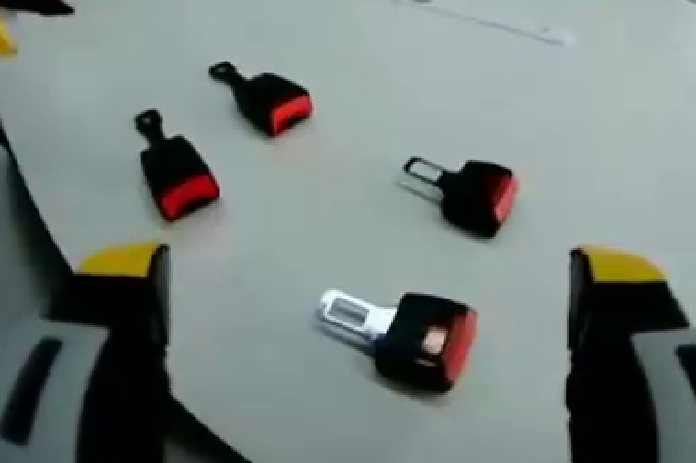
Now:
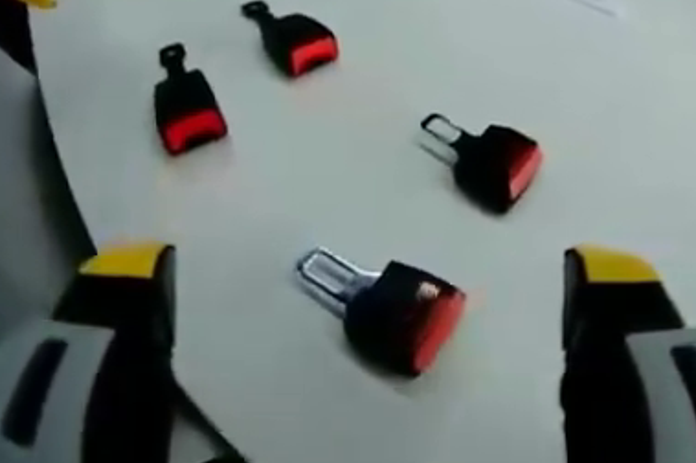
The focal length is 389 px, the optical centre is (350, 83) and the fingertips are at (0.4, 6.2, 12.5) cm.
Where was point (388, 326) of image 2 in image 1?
[413, 351]
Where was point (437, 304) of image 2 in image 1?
[455, 324]
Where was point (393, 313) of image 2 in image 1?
[415, 339]
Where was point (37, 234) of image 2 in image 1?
[29, 297]
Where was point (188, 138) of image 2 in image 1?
[183, 204]
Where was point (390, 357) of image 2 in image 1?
[417, 378]
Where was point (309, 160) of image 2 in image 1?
[304, 213]
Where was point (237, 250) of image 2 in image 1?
[254, 305]
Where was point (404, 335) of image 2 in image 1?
[430, 356]
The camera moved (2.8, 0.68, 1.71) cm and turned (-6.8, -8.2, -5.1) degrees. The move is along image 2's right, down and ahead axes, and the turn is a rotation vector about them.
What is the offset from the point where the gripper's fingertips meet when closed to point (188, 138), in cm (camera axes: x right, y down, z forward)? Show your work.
Same point in image 1: (183, 204)
Lens distortion: too large to triangulate
Estimated depth ≈ 26.6 cm
Right of the camera ≈ -12.0 cm
Down from the camera ≈ 4.0 cm
Offset = (right, down, depth) − fingertips = (-12.0, 4.0, 26.6) − (0.4, 6.2, 12.5) = (-12.4, -2.2, 14.1) cm
Would the fingertips close on that exact spot? no
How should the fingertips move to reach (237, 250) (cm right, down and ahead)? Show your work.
Same point in image 1: (254, 305)
Lens distortion: too large to triangulate
Estimated depth ≈ 21.3 cm
Right of the camera ≈ -6.9 cm
Down from the camera ≈ 10.1 cm
Offset = (right, down, depth) − fingertips = (-6.9, 10.1, 21.3) − (0.4, 6.2, 12.5) = (-7.3, 3.9, 8.8) cm
Would the fingertips close on that exact spot? no
